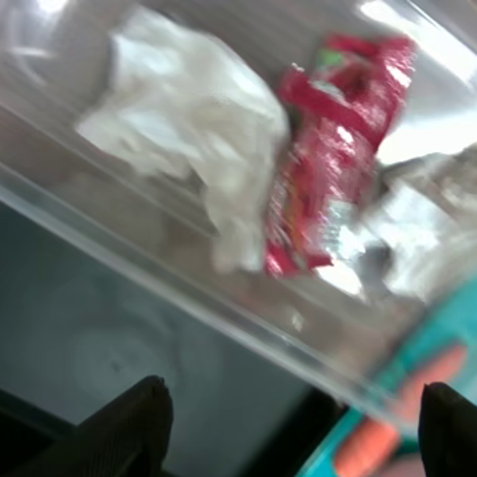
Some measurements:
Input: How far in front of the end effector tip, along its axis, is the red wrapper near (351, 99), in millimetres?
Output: 157 millimetres
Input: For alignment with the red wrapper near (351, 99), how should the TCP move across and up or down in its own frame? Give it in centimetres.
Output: 2.8 centimetres right, 4.1 centimetres up
